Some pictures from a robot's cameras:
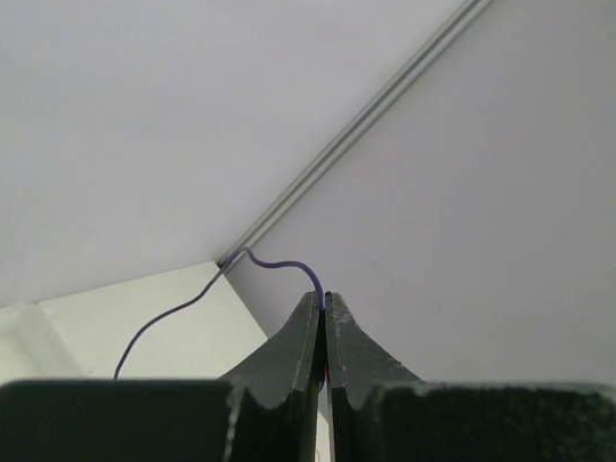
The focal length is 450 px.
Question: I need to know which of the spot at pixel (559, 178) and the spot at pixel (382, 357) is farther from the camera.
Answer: the spot at pixel (559, 178)

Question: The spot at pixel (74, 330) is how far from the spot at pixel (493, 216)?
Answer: 711 mm

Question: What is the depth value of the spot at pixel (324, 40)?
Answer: 602 mm

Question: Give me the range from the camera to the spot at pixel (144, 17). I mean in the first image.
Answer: 404 mm

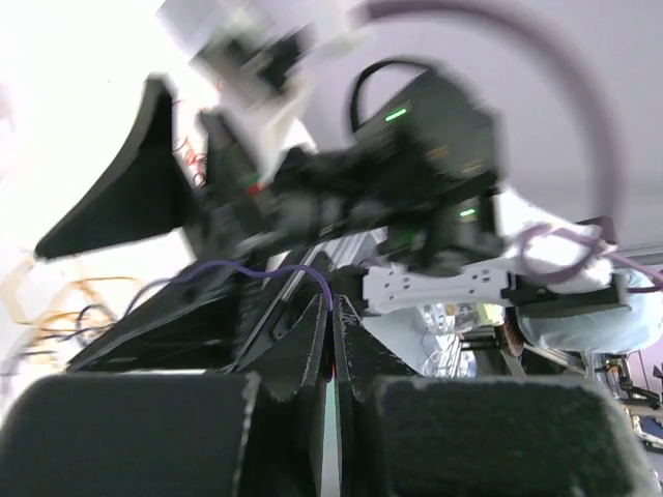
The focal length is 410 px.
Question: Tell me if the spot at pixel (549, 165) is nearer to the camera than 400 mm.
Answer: no

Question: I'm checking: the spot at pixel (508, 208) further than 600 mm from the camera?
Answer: no

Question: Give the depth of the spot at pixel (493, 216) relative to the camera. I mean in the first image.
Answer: 777 mm

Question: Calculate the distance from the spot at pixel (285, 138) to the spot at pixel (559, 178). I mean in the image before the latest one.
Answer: 457 mm

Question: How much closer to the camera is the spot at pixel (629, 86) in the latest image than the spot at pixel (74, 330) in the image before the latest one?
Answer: 123 mm

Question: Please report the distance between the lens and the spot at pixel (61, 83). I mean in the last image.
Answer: 453 mm

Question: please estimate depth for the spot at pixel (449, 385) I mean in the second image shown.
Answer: 33 mm

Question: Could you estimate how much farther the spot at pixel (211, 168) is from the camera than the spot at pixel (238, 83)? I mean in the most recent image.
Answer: 56 mm

